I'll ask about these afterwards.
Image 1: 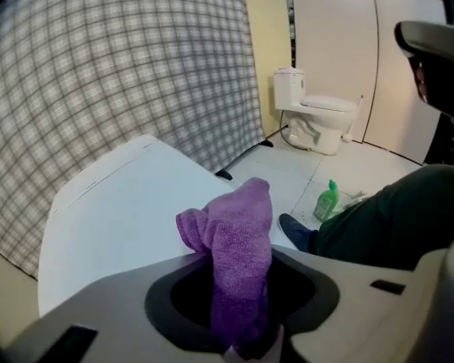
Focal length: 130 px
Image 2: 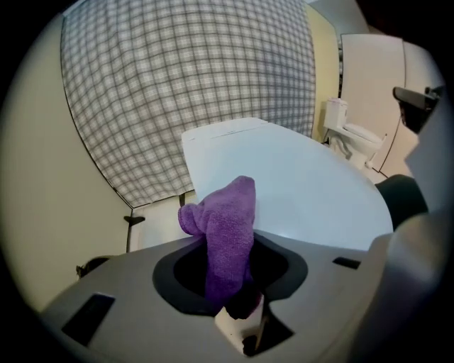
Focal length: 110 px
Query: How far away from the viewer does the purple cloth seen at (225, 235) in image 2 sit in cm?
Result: 7.5 cm
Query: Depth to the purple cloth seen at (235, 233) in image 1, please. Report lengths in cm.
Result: 8.6 cm
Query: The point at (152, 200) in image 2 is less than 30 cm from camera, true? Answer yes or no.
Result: No
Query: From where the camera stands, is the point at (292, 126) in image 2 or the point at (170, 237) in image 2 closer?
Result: The point at (170, 237) in image 2
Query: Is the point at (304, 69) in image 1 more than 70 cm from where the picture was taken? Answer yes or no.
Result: Yes
